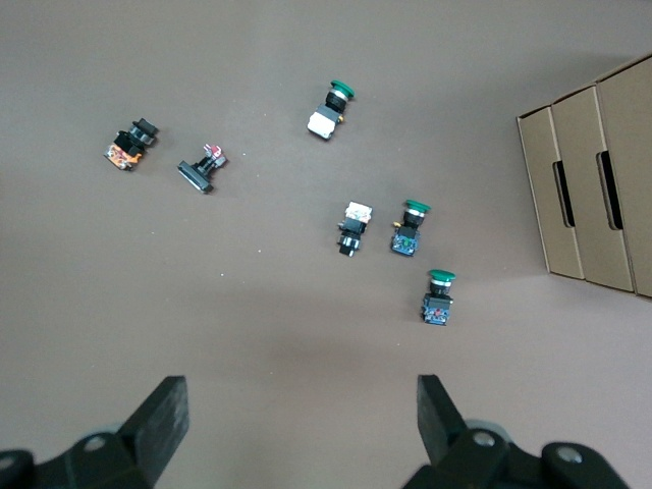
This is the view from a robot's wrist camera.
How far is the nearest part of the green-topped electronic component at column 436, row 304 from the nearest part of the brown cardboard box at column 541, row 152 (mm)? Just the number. 143
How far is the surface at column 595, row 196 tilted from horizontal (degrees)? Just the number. 89
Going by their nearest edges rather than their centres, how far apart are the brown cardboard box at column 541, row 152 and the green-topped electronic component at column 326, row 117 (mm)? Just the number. 242
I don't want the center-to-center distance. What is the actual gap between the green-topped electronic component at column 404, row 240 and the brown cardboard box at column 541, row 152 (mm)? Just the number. 156
